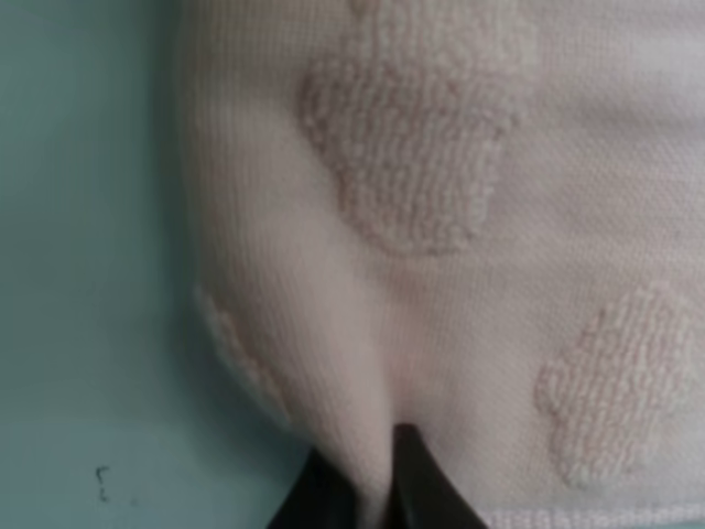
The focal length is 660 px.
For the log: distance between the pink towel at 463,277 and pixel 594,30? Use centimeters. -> 4.1cm
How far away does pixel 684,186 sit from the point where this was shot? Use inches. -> 4.2in
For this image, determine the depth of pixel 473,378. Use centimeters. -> 11.1cm
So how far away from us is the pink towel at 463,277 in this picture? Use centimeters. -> 10.7cm
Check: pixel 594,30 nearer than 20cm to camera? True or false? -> true
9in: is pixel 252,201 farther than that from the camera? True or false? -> false
